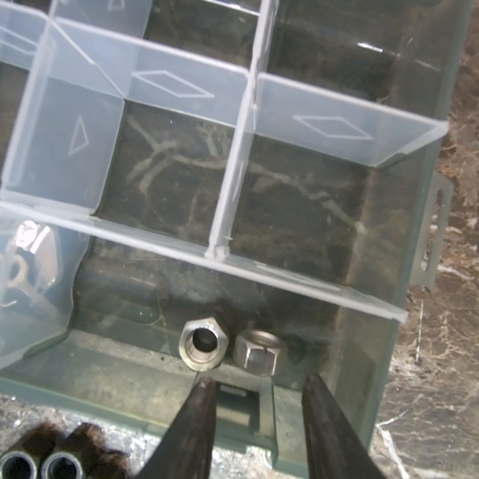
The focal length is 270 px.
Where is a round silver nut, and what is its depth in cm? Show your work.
Location: (258, 348)
Edge pixels: (234, 346), (285, 359)
Span in pixels = √((285 - 234)² + (359 - 346)²) = 53 px
Physical span ≈ 2.5 cm
Distance from the camera = focal length × physical span / span in pixels = 270 × 2.5 / 53 = 12.7 cm
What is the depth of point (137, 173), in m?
0.150
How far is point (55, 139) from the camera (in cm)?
10.6
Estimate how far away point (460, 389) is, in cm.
15.2
